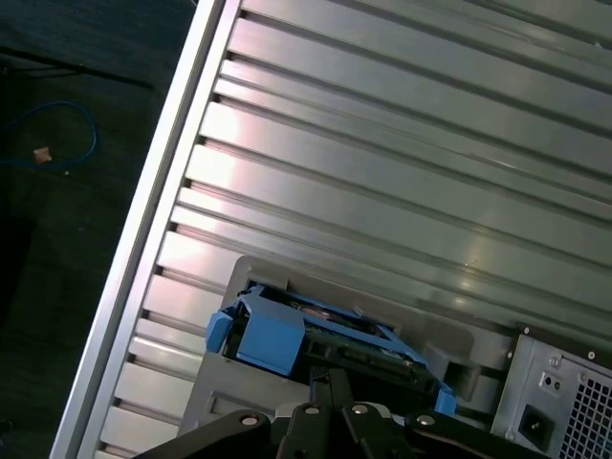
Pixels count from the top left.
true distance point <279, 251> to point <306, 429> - 23.4 centimeters
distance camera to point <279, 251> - 33.0 centimeters
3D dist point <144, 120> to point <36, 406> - 92.6 centimeters
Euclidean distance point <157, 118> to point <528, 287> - 112.0 centimeters
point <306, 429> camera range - 10.0 centimeters
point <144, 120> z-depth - 115.1 centimeters
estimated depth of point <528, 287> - 33.6 centimeters
